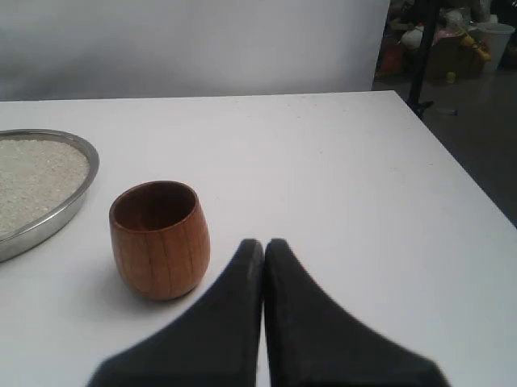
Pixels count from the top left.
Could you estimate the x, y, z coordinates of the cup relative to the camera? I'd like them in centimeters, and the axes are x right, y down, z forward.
(-6.9, 4.4, 28.2)
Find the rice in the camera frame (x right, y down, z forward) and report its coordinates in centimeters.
(-23.8, -0.7, 44.4)
